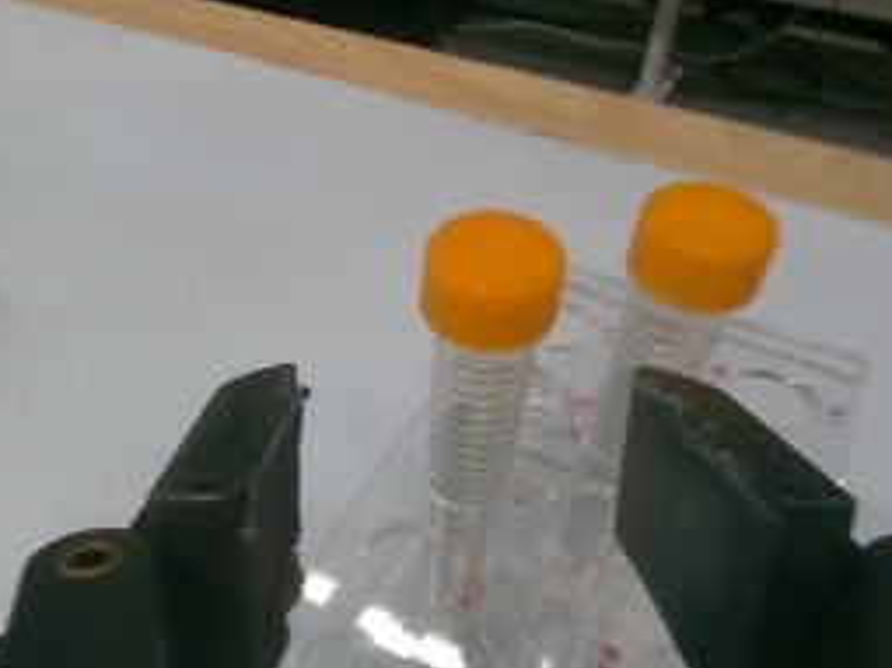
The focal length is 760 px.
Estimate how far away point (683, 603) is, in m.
0.085
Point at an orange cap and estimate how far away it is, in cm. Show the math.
Location: (494, 257)
Edges: (425, 272), (557, 291)
Apparent size = √((557 − 425)² + (291 − 272)²) = 133 px
True size ≈ 1.9 cm
Distance = focal length × true size ÷ apparent size = 760 × 1.9 ÷ 133 = 10.9 cm
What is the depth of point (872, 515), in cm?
21.9
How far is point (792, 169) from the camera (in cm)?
37.6
